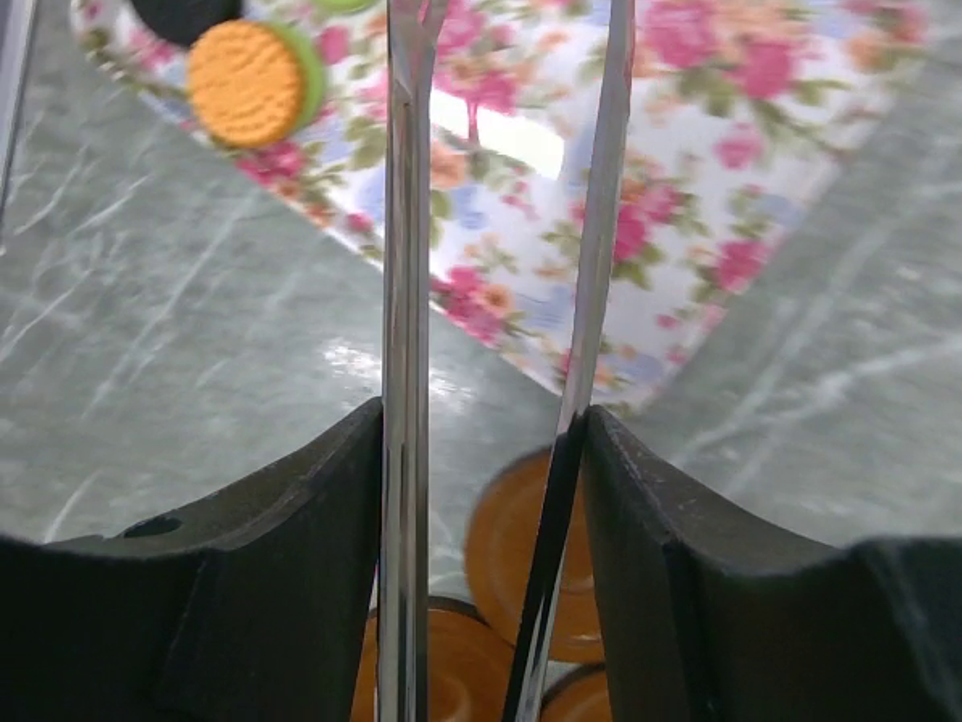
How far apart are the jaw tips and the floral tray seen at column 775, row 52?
8.4 in
